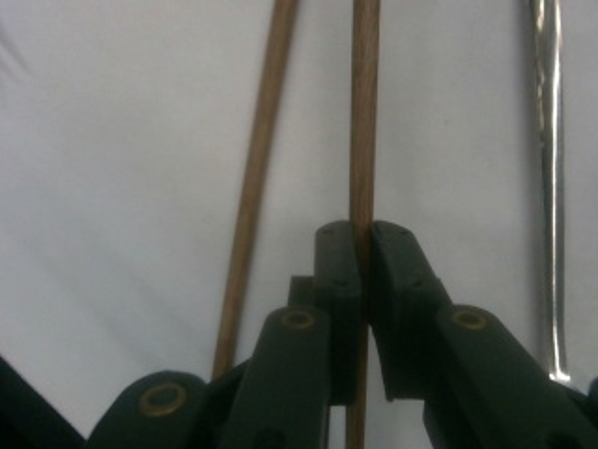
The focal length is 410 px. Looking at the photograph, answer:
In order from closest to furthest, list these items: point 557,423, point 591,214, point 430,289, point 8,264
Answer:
point 557,423, point 430,289, point 591,214, point 8,264

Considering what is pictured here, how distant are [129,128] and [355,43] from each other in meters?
0.075

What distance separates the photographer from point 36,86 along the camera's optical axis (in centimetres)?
13.5

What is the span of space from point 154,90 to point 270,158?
0.043 metres

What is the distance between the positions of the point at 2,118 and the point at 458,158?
14.6 centimetres

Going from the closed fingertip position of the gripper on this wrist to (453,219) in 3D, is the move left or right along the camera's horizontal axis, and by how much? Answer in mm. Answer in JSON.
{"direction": "right", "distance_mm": 32}

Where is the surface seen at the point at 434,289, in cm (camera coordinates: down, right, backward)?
(1.2, 2.4, -7.2)

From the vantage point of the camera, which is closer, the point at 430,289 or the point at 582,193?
the point at 430,289

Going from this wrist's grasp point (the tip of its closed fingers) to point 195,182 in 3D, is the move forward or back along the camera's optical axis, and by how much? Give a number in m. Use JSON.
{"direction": "forward", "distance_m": 0.019}

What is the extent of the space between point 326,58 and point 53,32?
0.088 m

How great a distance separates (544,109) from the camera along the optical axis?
0.118 m

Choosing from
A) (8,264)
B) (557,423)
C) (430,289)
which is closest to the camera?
(557,423)

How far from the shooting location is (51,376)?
139 mm

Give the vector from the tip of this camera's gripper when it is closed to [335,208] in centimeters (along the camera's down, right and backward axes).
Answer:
(-1.1, -0.4, -1.5)

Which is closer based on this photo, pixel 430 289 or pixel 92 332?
pixel 430 289

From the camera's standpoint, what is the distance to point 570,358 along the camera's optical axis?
0.393 ft

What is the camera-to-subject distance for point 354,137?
12.3 cm

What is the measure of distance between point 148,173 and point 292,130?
0.157 feet

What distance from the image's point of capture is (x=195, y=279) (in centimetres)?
13.2

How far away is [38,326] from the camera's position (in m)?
0.138

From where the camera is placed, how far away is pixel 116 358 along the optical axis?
13.6cm

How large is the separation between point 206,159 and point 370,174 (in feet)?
0.170

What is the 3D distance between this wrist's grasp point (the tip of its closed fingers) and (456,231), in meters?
0.035

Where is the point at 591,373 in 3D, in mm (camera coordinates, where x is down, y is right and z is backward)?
(46, 91, -119)

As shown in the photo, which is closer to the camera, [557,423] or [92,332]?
[557,423]

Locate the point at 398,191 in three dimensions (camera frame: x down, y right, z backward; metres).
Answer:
(-0.010, 0.031, -0.124)

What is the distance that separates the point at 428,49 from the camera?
0.121m
